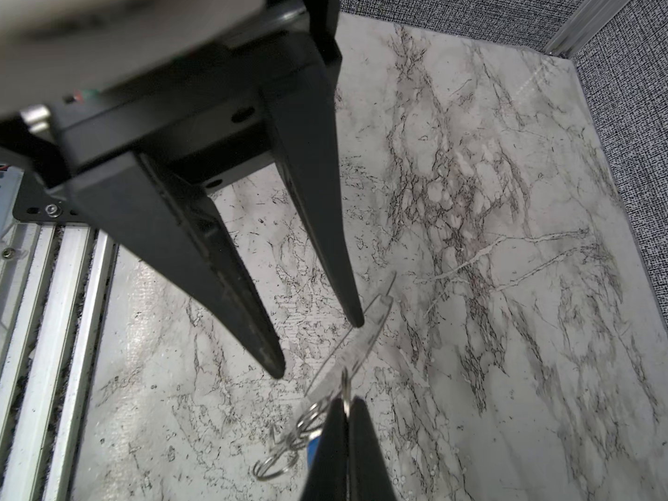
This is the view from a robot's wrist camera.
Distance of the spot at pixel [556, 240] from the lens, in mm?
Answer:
436mm
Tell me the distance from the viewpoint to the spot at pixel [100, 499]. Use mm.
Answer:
272mm
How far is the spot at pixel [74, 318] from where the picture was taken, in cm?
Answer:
31.1cm
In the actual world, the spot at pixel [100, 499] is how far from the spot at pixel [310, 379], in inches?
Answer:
7.4in
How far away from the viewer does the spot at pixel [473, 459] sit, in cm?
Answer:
33.2cm
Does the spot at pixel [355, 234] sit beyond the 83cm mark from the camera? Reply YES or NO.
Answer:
NO
